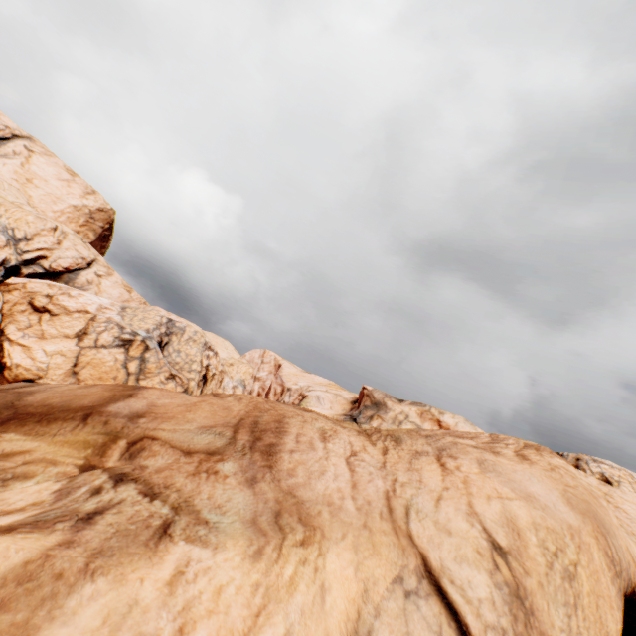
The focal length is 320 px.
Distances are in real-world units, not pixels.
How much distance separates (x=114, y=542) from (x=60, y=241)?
37890 mm

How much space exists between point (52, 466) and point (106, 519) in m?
2.25

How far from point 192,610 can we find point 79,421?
397cm

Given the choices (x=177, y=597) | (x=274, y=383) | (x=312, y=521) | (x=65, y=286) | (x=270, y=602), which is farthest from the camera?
(x=274, y=383)

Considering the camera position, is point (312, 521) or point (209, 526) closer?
point (209, 526)

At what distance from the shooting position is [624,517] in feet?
78.0

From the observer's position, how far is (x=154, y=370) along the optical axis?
31.6 meters

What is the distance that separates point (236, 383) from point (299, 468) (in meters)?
46.9

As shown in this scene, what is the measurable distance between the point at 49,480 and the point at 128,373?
98.2ft

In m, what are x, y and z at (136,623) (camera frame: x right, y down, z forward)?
(-1.19, 2.00, 2.08)

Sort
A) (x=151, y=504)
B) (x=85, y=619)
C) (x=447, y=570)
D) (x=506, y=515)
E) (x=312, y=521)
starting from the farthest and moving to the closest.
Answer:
(x=506, y=515)
(x=447, y=570)
(x=312, y=521)
(x=151, y=504)
(x=85, y=619)

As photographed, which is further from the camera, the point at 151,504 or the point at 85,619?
the point at 151,504

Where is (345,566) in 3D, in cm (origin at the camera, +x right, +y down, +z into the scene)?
(31, 282, 361)

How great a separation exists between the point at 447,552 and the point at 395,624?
1.68m

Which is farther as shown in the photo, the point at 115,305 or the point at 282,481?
the point at 115,305

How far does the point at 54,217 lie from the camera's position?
50875mm

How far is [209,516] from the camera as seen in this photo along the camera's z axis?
3.53 m

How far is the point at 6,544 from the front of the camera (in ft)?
6.78

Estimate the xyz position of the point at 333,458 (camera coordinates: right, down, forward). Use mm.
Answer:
(289, 2636, 5961)

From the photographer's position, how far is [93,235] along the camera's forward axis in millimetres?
56625

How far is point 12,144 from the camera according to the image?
51.8m

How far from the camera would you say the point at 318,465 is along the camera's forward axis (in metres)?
5.56

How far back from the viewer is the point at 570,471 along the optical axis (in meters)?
7.79
